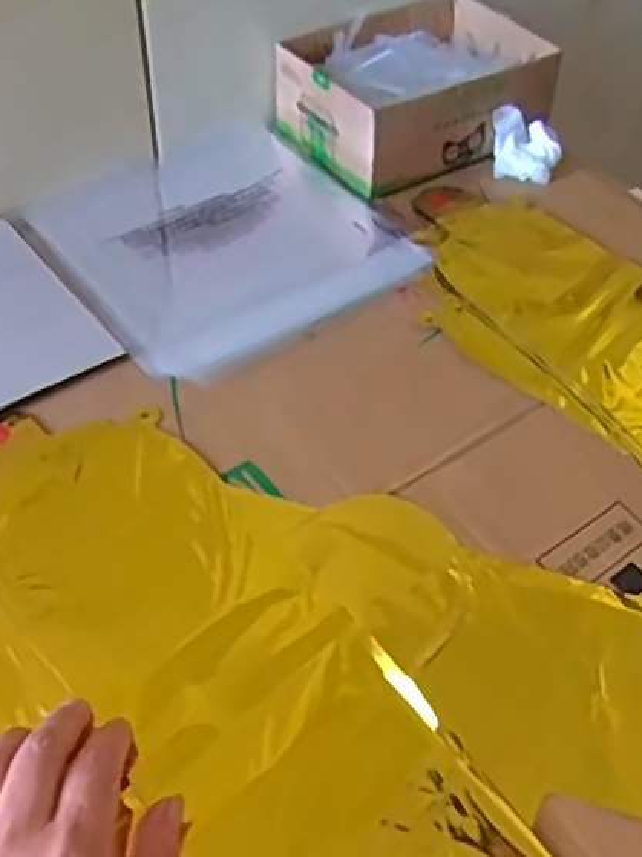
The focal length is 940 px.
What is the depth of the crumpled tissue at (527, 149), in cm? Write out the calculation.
Endpoints: (519, 108), (519, 182)
Physical size: about 5.5 cm
Size in pixels = 182 - 108 = 74 px
Depth = focal length * physical size / size in pixels = 940 * 5.5 / 74 = 69.9 cm
